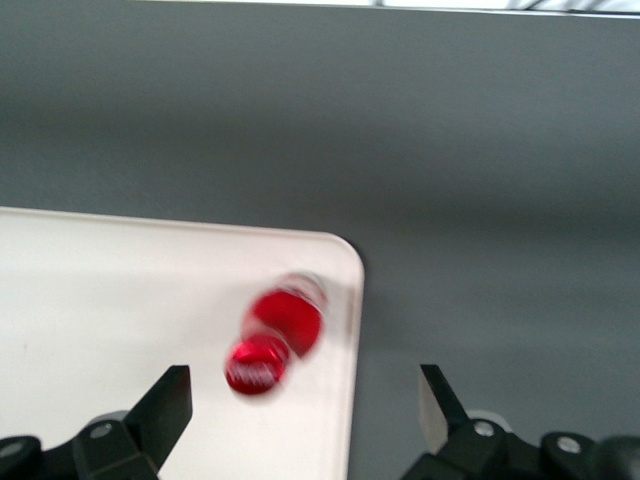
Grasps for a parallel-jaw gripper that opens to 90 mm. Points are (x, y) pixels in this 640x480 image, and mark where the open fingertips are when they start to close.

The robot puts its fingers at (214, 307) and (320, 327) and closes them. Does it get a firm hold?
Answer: No

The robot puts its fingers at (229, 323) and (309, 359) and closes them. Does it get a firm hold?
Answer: Yes

